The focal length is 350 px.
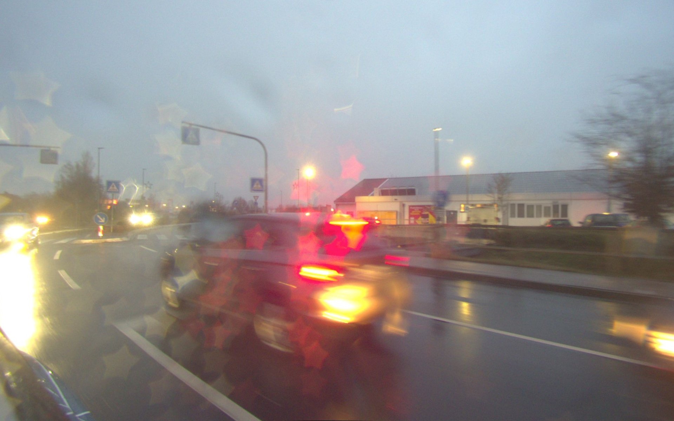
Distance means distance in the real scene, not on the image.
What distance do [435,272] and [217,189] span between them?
32162 millimetres

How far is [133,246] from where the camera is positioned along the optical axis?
18068mm

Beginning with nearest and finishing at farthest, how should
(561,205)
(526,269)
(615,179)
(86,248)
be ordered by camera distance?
(526,269) → (615,179) → (86,248) → (561,205)

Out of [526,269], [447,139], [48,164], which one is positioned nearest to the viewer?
[526,269]

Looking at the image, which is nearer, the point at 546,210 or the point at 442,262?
the point at 442,262

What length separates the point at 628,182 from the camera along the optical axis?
41.8 feet

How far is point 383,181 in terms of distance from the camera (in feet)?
215

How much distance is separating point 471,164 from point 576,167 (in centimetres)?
726

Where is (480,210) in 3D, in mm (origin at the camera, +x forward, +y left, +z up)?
(25119, -10646, -59)

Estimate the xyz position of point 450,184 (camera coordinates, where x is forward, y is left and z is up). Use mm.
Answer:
(11699, -3971, 823)

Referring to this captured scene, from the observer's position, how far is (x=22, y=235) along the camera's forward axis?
48.0 ft

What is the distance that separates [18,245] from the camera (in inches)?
574

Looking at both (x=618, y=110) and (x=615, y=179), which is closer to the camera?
(x=618, y=110)

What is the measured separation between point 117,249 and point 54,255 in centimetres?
425

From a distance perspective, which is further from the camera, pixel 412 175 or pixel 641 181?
pixel 641 181

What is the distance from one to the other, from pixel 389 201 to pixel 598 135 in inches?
1302

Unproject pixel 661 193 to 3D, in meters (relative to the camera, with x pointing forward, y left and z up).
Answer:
(12.43, -11.72, 0.53)

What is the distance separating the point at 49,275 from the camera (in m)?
8.69

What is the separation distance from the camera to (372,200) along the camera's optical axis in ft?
155

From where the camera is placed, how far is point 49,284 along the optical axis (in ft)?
25.0

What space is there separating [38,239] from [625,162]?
24.9 m

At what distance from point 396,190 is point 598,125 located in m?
34.4

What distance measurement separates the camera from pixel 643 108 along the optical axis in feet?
45.0
